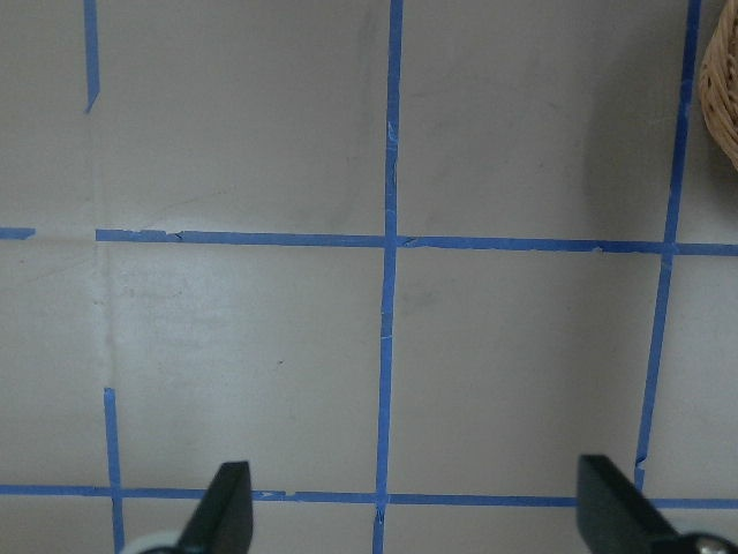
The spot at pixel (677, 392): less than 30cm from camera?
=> no
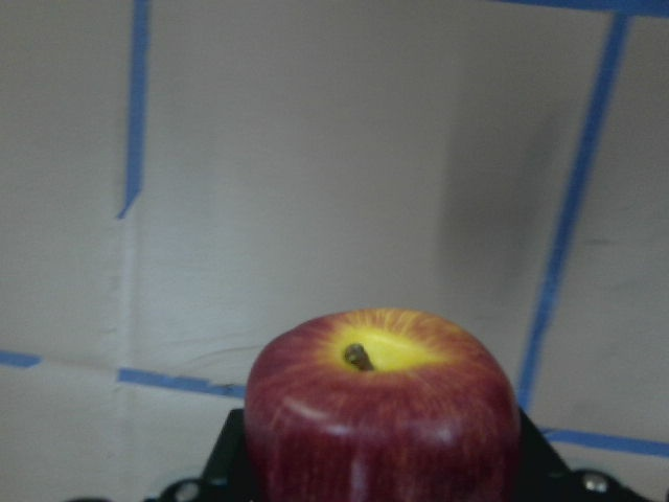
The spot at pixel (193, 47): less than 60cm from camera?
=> yes
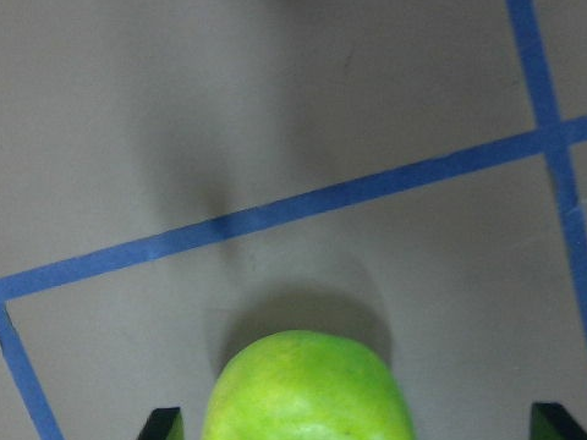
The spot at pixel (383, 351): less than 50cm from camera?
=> yes
